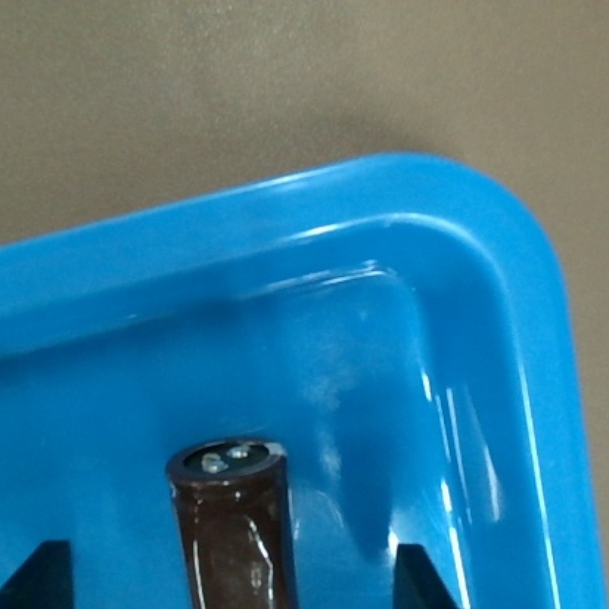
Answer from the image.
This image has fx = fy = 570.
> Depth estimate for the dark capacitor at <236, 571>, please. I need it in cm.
13.3 centimetres.
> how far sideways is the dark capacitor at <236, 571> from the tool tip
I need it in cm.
Right: 0.3 centimetres.
